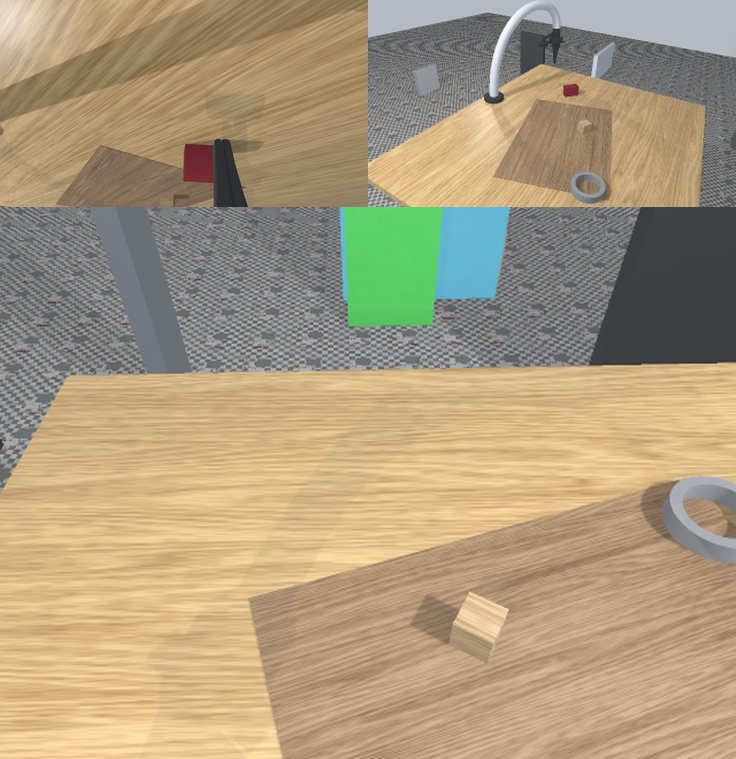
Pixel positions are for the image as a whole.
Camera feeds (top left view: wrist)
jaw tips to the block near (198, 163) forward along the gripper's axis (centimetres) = 7.0
